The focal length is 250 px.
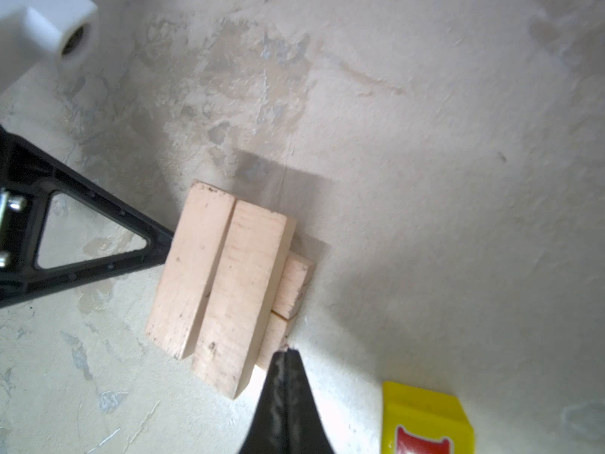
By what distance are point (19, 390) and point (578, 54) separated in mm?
387

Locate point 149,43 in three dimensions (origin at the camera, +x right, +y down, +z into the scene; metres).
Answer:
(-0.105, -0.117, 0.166)

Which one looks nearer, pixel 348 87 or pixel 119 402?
pixel 348 87

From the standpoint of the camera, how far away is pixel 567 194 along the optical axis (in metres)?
0.10

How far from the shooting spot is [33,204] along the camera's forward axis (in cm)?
10.1

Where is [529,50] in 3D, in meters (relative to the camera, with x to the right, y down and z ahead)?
(0.089, -0.066, 0.107)

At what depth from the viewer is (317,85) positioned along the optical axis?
131mm

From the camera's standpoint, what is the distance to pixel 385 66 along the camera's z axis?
12.2 cm

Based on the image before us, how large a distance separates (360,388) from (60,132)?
26.9 centimetres

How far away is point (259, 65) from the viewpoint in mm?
141

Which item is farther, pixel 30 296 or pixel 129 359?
pixel 129 359

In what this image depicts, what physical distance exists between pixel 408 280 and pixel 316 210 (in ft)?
0.17

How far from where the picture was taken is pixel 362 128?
0.12 meters

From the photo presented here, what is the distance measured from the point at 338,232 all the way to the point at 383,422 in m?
0.07

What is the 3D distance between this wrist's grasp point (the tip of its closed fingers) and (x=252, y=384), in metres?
0.05

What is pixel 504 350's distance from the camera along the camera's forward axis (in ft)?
0.34

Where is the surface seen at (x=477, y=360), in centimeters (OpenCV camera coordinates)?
(6.9, 4.9, 10.7)

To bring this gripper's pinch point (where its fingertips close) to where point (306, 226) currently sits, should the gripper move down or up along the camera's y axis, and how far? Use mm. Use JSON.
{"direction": "up", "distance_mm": 49}

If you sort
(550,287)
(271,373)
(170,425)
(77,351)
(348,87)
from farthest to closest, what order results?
(77,351)
(170,425)
(348,87)
(550,287)
(271,373)

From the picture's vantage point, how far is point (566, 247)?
101 mm

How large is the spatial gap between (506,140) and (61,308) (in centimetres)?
28.7

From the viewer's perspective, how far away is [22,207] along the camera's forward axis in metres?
0.10

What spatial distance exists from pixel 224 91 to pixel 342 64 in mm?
69

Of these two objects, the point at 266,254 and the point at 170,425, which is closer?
the point at 266,254

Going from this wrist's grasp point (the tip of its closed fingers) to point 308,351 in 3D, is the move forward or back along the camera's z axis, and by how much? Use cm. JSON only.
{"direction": "forward", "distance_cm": 3.2}

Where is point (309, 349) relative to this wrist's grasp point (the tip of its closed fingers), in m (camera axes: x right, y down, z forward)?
(0.011, 0.007, 0.032)

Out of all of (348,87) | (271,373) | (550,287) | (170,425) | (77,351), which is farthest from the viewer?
(77,351)
